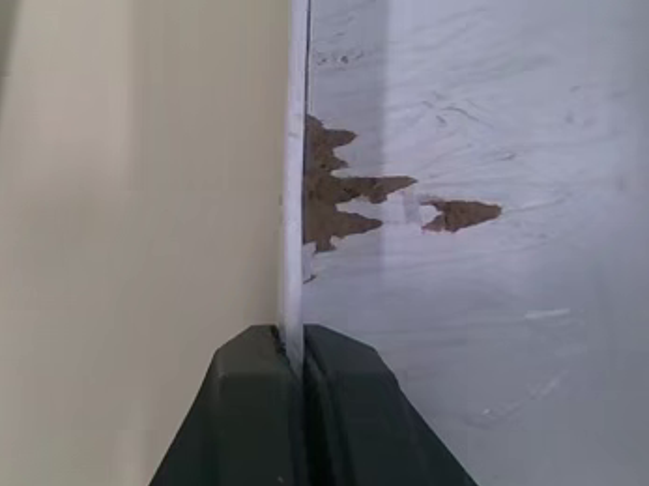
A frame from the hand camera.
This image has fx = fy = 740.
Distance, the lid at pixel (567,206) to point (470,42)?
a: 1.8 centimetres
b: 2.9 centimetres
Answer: b: 2.9 centimetres
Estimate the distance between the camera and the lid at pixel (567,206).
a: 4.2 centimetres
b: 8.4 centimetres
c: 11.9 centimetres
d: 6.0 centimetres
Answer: c: 11.9 centimetres
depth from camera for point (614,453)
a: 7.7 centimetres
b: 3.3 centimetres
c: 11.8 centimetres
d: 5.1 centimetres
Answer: c: 11.8 centimetres
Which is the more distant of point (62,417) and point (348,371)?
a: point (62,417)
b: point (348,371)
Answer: a: point (62,417)
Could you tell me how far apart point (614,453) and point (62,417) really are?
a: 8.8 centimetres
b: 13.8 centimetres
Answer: a: 8.8 centimetres
